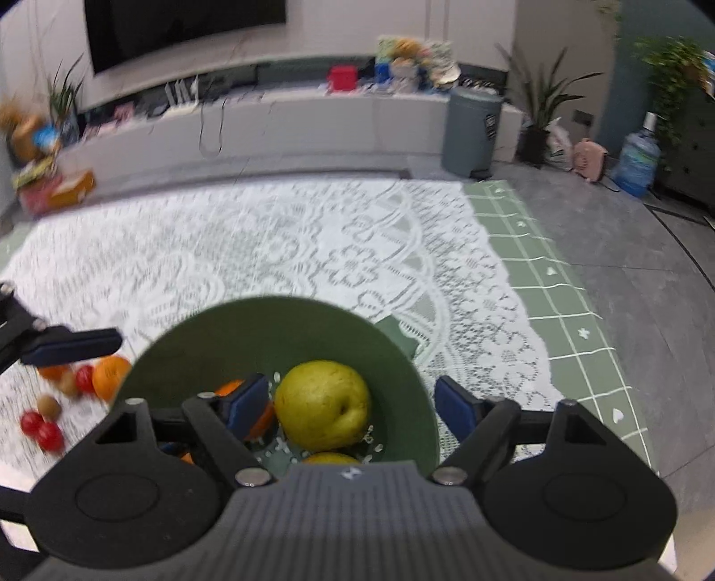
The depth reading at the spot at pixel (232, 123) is 4.7ft.
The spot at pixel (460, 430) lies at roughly 0.4ft from the camera.
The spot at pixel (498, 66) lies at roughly 4.6ft from the camera.
